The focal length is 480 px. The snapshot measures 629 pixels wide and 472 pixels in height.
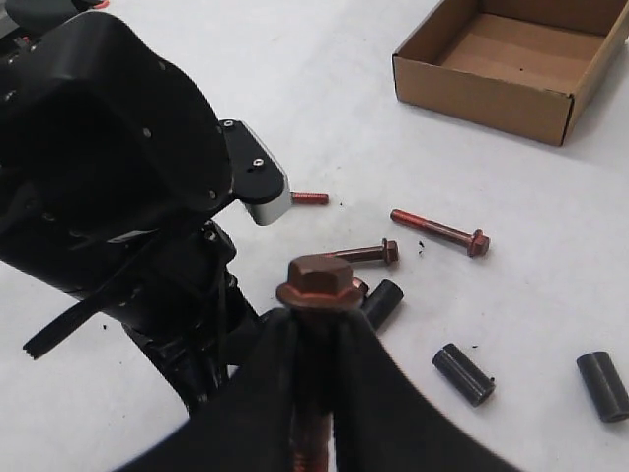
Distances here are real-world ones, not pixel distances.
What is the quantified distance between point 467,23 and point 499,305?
0.304 m

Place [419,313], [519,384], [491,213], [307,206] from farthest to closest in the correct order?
[307,206]
[491,213]
[419,313]
[519,384]

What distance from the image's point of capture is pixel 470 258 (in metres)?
0.335

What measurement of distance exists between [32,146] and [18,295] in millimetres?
325

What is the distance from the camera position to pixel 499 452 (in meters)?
0.267

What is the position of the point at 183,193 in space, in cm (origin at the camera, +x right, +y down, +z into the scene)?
(-4.4, -1.4, 16.1)

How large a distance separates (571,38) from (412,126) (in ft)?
0.560

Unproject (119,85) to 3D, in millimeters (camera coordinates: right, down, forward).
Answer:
(-56, -44, 140)

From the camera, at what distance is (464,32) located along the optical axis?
47.0 centimetres

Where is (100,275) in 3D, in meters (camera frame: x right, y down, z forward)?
(-0.086, 0.016, 0.198)

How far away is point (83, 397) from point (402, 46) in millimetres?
364

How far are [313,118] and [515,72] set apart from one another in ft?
0.610

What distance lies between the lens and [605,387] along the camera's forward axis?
260 millimetres

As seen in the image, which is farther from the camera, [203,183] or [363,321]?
[203,183]

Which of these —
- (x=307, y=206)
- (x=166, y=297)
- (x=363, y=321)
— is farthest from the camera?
(x=307, y=206)

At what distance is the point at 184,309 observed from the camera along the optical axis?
23.6cm

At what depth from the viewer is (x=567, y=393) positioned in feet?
0.901

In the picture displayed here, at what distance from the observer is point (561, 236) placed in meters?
0.329

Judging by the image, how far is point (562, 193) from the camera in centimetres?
34.7

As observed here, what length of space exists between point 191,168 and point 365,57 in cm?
36.8

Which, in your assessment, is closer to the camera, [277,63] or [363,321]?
[363,321]

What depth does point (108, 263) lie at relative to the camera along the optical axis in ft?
0.650
